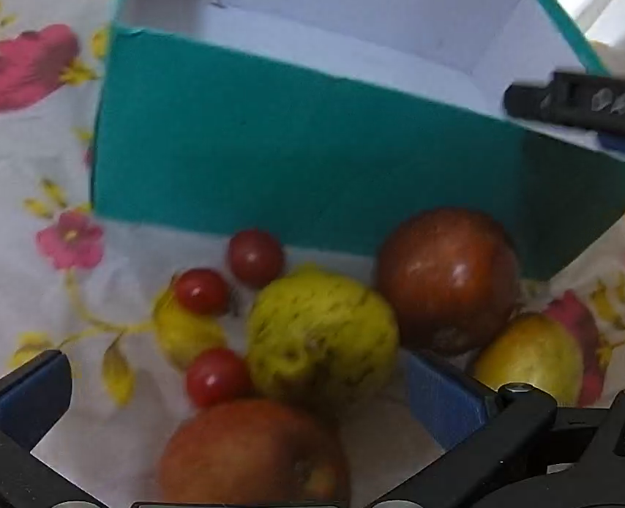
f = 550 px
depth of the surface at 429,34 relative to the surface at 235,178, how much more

181mm.

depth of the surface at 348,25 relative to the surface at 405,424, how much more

152mm.

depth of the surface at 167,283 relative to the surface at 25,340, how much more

37mm.

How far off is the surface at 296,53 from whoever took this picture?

369mm.

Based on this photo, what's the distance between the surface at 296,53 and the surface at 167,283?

211mm.

